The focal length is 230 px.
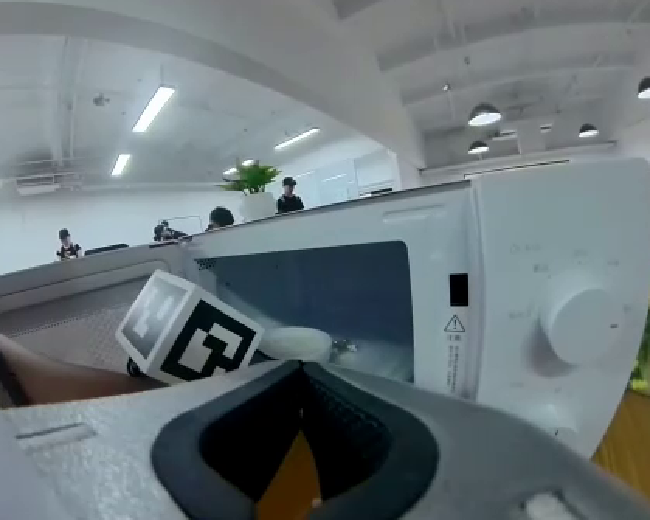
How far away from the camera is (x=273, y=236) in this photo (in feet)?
0.69

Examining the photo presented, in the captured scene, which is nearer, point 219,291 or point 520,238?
point 520,238

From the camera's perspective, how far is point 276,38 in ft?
4.57

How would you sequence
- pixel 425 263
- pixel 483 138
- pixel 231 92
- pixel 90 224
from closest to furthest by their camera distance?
1. pixel 425 263
2. pixel 231 92
3. pixel 90 224
4. pixel 483 138

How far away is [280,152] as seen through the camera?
498.2 cm

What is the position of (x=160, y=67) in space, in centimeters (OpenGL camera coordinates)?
(-206.4, 245.0, -202.6)

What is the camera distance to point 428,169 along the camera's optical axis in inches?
205.24

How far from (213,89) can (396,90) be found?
126.09 inches

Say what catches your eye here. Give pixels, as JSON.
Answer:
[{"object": "bowl", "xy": [292, 343]}]

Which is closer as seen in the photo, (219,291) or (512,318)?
(512,318)

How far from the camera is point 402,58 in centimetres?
295.2

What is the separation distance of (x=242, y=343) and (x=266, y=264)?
30.9 cm

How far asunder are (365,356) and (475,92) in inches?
221.33

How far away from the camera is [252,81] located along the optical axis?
4.752 ft

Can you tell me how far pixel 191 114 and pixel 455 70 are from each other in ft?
15.07

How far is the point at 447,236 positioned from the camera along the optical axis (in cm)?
13.9

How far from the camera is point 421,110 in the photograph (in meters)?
4.34

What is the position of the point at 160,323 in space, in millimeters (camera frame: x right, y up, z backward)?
(-101, -41, -124)
